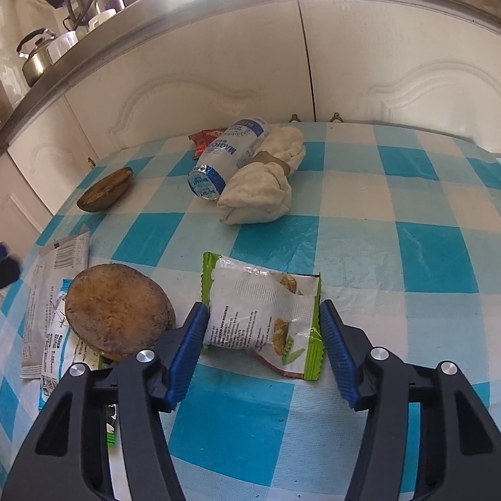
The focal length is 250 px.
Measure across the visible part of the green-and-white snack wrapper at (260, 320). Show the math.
Physical size ≈ 4.5 cm
Endpoints: (254, 355), (271, 269)
Apparent size = √((271 − 254)² + (355 − 269)²) = 88 px
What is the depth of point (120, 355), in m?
0.105
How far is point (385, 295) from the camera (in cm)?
12.6
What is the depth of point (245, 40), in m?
0.207
